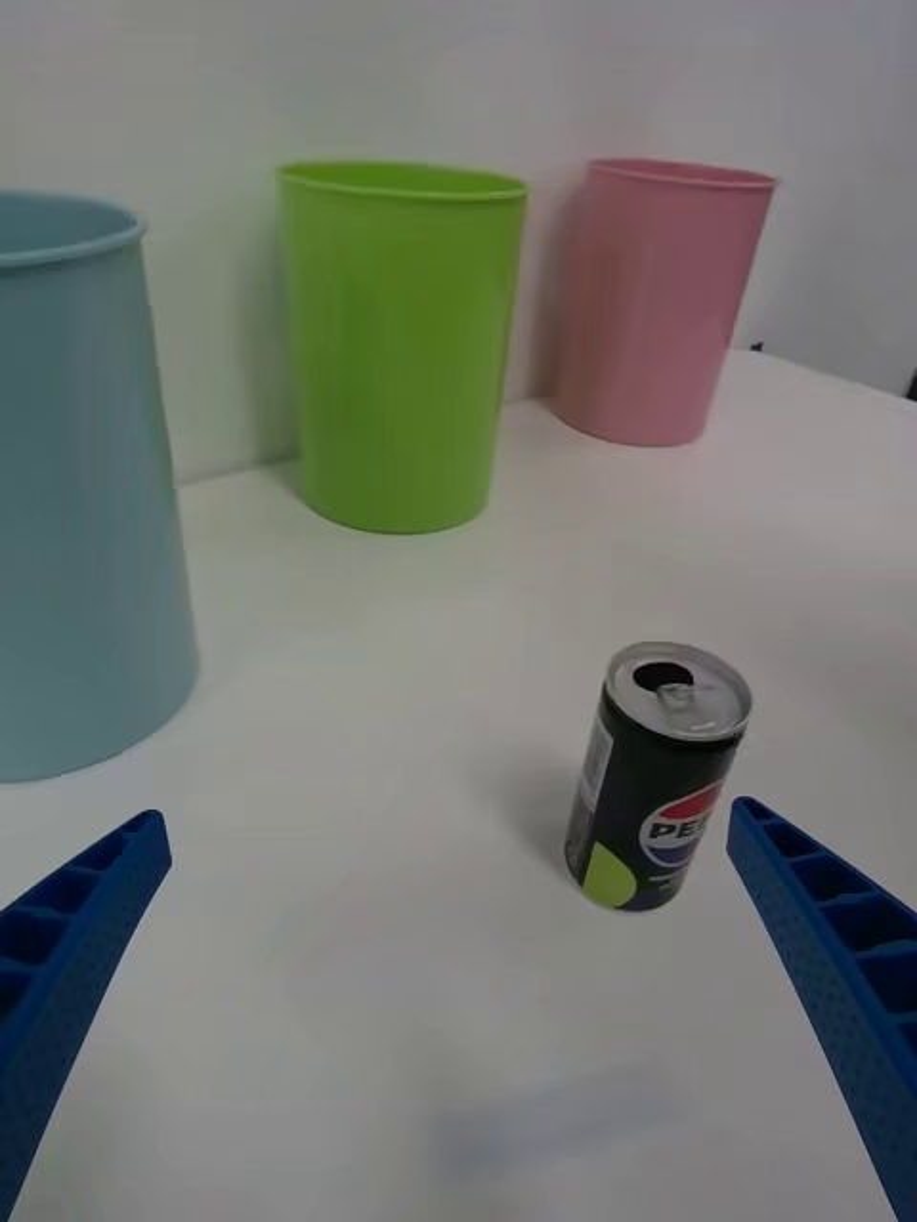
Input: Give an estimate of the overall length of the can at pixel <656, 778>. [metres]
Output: 0.112 m
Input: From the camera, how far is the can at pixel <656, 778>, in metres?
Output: 0.263 m
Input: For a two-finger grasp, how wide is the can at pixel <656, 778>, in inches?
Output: 2.0 in
